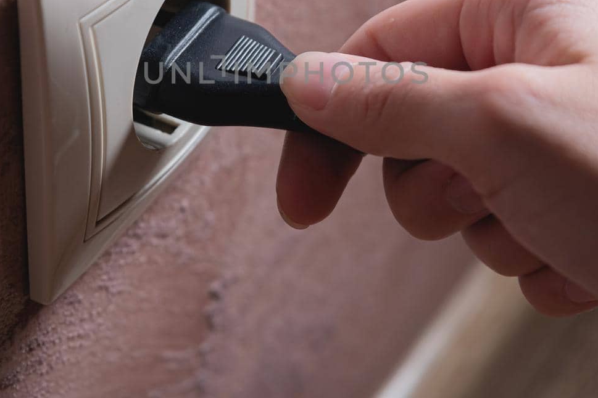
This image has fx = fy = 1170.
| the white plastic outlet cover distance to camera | 22.1cm |
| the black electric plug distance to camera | 23.7cm |
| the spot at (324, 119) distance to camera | 23.3cm |
